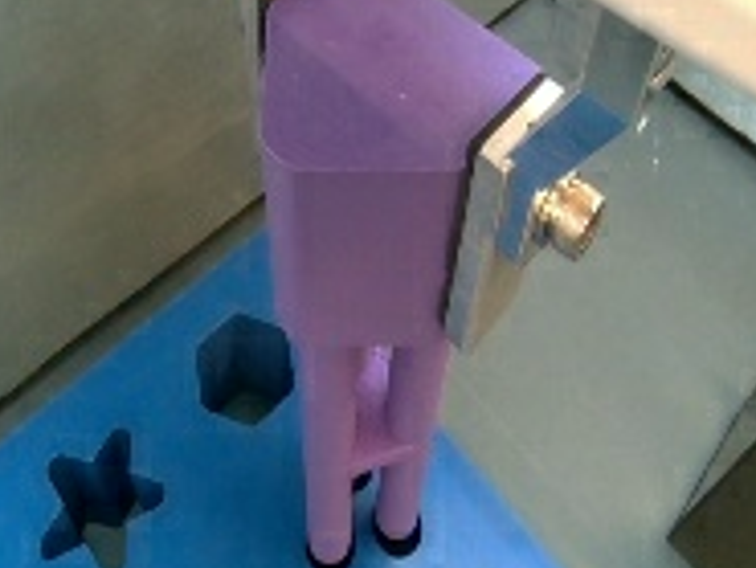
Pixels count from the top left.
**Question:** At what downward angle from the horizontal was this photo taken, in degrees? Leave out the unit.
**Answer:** 49

